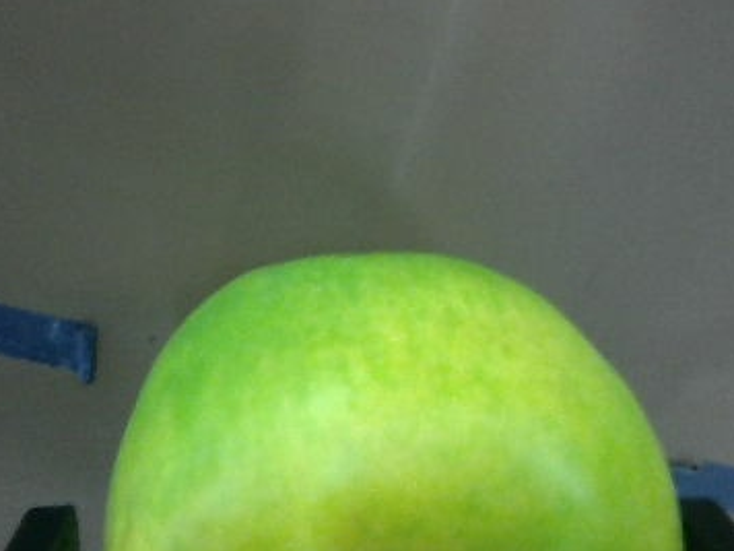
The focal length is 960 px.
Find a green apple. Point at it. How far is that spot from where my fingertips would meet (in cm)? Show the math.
Where the fingertips would meet: pixel (364, 522), depth ≈ 16.0 cm
Green apple: pixel (388, 469), depth ≈ 12.2 cm
Ahead = object depth − fingertip depth = 12.2 − 16.0 = -3.8 cm
Right of the fingertips ≈ 0.0 cm
Down from the fingertips ≈ -2.1 cm
Straight-line distance = √(ahead² + right² + down²) = √((-3.8)² + 0.0² + (-2.1)²) = 4.3 cm
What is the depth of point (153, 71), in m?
0.156
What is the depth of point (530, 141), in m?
0.161
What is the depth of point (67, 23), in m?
0.153
